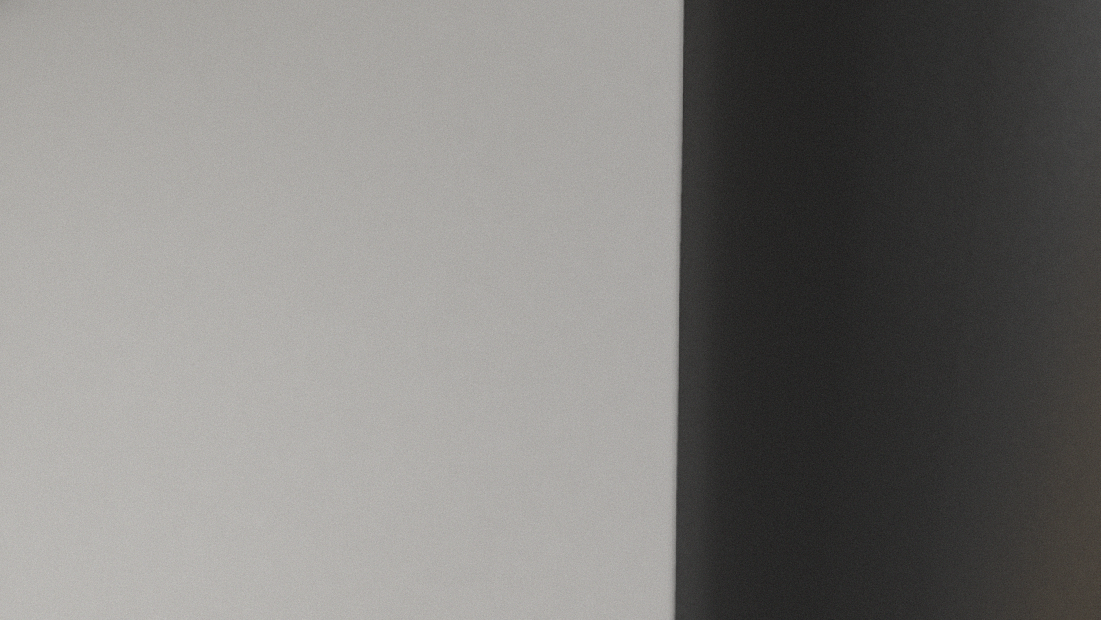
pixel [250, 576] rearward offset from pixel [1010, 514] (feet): 5.7
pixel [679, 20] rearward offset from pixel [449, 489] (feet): 3.1
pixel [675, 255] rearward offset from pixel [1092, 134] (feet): 7.4
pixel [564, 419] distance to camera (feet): 7.1
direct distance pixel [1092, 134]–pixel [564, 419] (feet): 6.5
